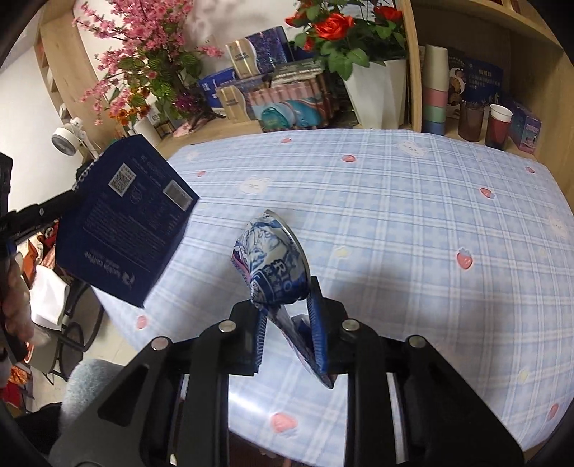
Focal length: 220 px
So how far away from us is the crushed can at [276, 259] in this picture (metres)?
0.10 m.
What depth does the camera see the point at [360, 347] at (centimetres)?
6 cm.
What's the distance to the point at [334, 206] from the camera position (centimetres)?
32 cm.
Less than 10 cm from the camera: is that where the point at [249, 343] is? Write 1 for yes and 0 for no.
1
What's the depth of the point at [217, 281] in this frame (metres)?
0.29 m.
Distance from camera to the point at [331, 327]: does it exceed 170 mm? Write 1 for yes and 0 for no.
0
